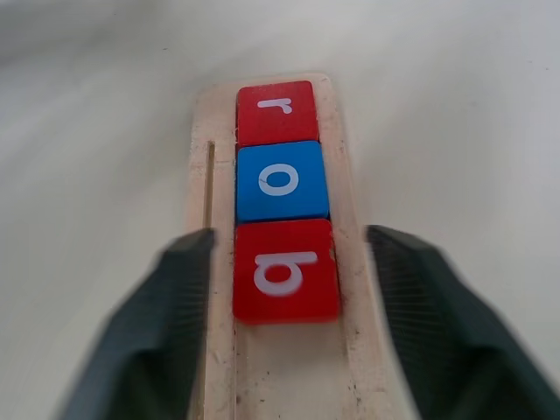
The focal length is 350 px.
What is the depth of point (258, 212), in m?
0.112
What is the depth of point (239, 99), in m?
0.140
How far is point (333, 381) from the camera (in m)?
0.096
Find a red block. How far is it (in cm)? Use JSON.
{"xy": [284, 270], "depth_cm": 10.1}
